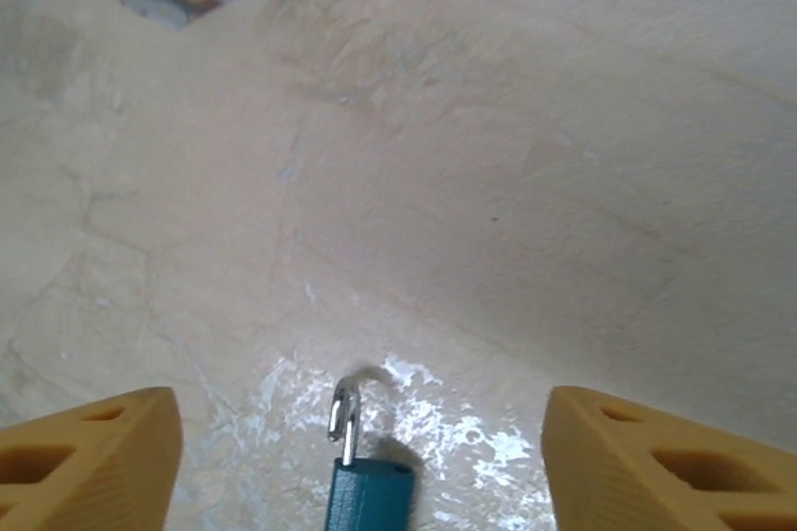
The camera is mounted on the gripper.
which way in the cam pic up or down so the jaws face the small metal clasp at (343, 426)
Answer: Down.
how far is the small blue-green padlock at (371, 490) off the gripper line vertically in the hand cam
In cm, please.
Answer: 6.9 cm down.
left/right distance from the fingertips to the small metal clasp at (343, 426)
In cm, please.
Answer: 0.8 cm left.
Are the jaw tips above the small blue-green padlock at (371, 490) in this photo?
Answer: Yes.
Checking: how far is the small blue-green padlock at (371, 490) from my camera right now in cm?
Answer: 15.9 cm.
